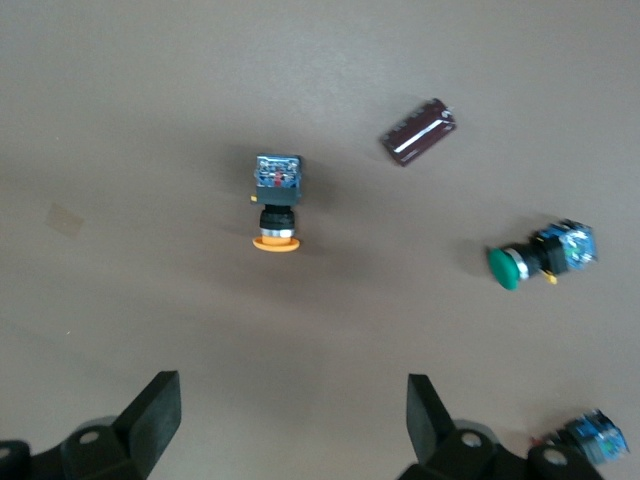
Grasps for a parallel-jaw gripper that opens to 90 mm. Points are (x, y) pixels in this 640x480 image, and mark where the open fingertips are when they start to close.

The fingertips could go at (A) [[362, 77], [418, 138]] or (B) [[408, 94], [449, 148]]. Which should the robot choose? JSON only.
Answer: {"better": "B", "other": "finger_hits_object"}

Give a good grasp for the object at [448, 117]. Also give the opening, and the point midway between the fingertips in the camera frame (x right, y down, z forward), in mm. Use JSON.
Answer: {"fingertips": [[397, 106], [433, 158]], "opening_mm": 51, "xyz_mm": [76, -88, 313]}

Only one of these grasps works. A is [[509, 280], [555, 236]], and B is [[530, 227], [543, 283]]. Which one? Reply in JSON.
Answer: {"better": "B", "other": "too_narrow"}

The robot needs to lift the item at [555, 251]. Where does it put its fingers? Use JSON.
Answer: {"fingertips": [[529, 224], [544, 285]]}

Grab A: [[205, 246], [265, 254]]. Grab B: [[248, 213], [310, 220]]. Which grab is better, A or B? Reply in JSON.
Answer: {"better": "B", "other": "slips"}

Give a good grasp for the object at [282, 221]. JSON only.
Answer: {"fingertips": [[248, 196], [313, 201]]}

